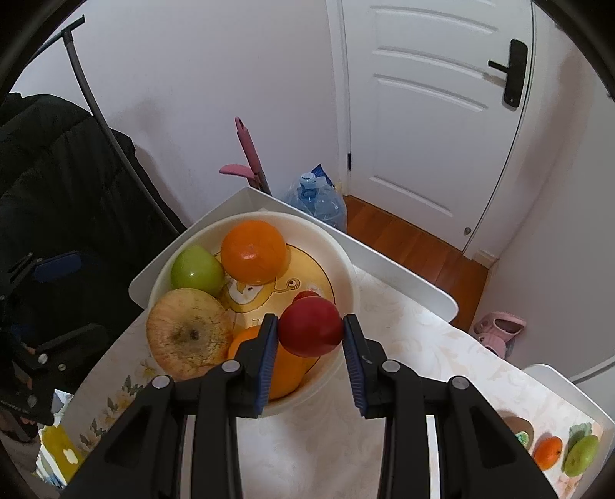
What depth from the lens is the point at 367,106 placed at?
87.6 centimetres

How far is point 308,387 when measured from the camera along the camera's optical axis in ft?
0.476

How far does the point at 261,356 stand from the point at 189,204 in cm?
74.1

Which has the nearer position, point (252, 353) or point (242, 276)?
point (252, 353)

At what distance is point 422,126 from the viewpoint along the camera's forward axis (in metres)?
0.780

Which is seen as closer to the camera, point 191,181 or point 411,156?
point 191,181

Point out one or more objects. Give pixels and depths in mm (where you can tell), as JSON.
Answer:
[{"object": "black jacket", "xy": [58, 173]}, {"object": "floral cloth", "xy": [346, 441], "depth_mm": 143}, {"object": "red fruit", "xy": [310, 326], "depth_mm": 104}, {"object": "green fruit", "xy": [581, 455]}, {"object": "kiwi", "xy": [519, 427]}, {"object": "blue water bottle", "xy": [321, 198]}]

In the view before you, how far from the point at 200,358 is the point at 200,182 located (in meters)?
0.682

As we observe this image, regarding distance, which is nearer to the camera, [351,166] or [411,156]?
[411,156]

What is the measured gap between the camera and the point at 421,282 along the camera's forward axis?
0.590 ft

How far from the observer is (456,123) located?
0.660 metres

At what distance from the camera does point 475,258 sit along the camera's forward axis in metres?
1.030

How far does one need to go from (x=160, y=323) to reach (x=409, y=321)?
0.201 meters

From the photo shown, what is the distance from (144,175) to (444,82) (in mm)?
1016

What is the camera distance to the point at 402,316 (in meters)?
0.196

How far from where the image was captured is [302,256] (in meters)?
0.239

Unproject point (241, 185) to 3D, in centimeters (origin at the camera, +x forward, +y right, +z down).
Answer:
(81.7, -24.7, -28.6)

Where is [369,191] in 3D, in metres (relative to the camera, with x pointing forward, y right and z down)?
(1.272, 0.351, -0.404)
